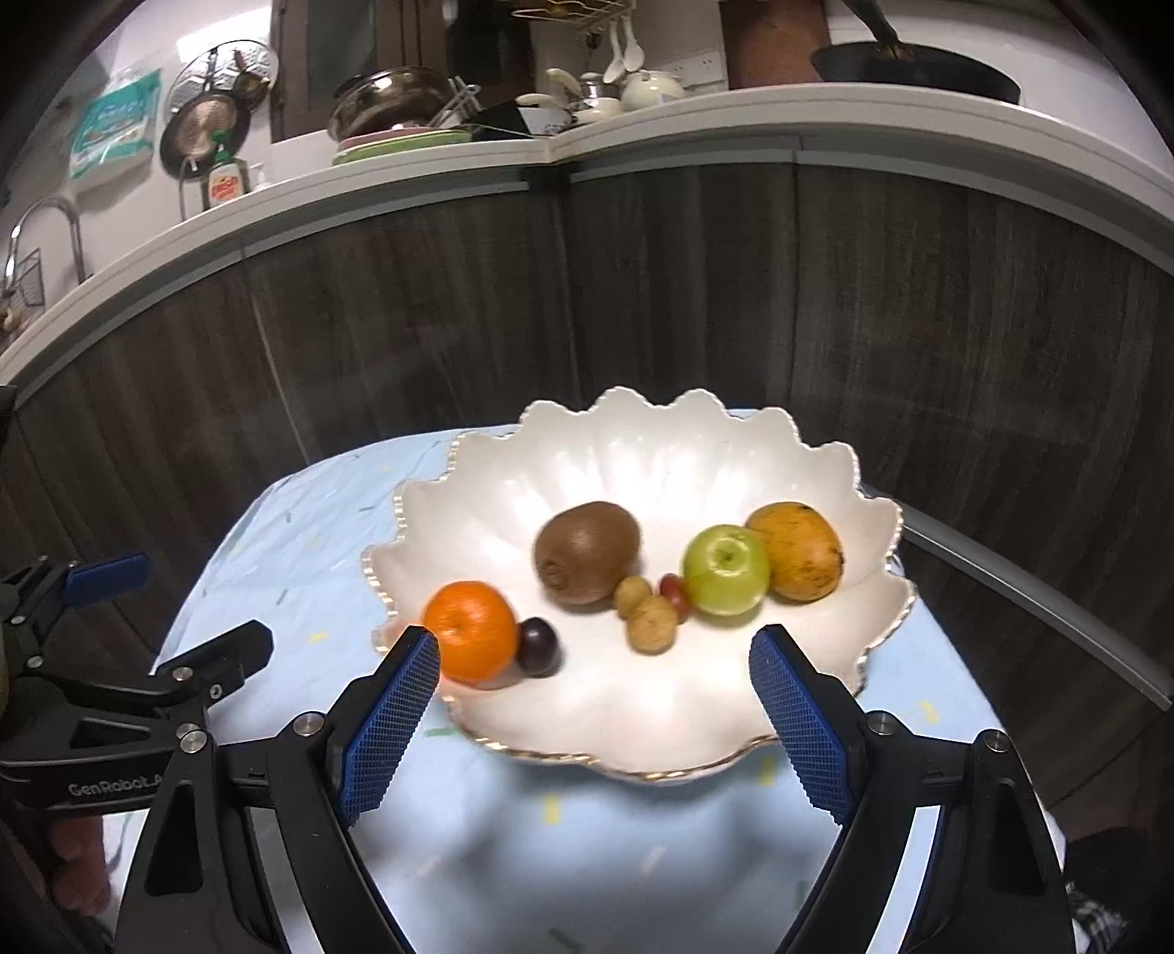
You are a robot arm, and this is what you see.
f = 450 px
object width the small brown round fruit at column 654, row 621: 2.5 cm
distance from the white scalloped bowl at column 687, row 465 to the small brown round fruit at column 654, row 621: 15.1 cm
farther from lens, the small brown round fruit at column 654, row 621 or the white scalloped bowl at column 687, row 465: The white scalloped bowl
